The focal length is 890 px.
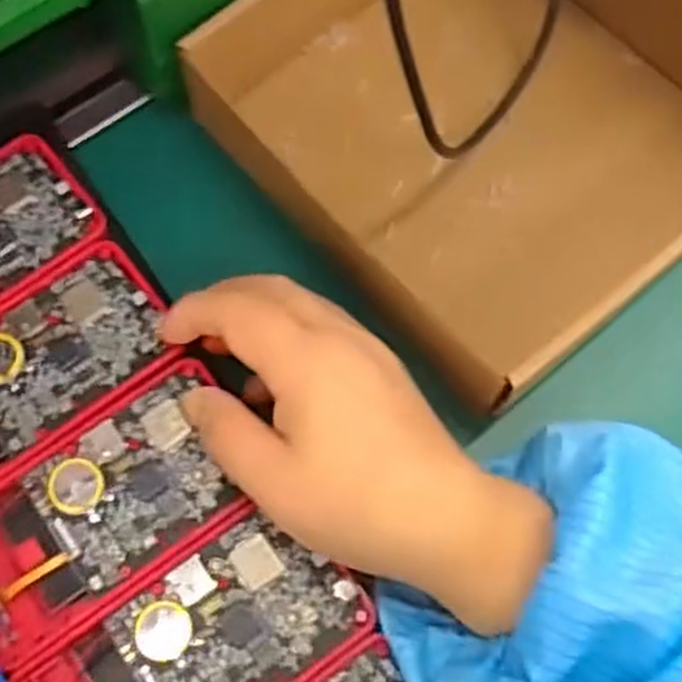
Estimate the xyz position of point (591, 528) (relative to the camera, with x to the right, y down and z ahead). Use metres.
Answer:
(0.077, 0.058, 0.284)

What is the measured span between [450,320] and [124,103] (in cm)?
19.0

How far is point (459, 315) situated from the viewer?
0.38 m

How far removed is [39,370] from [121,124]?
133 mm

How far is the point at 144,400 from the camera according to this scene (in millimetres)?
348

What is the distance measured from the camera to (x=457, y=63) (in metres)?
0.42

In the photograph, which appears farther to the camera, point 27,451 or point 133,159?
point 133,159

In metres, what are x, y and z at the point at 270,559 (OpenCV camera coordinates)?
(-0.026, 0.080, 0.330)

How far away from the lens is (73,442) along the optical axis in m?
0.34

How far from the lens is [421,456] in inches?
11.93

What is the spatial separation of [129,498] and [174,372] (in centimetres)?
5.1

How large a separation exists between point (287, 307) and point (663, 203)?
18.6 centimetres

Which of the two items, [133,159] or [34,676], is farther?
[133,159]

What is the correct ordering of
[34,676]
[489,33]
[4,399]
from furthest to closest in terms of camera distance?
[489,33]
[4,399]
[34,676]

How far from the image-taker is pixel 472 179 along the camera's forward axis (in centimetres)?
41.0

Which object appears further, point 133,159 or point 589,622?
point 133,159

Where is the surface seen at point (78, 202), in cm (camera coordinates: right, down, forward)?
(-11.4, -6.0, 38.1)

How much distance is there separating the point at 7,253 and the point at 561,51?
0.891 ft

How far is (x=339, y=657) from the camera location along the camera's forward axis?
0.32m

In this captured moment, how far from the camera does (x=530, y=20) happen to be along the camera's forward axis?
0.44m

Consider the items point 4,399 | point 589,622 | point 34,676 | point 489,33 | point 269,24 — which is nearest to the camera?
point 589,622

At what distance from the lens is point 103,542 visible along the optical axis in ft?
1.09

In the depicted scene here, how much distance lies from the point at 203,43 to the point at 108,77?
0.267 ft
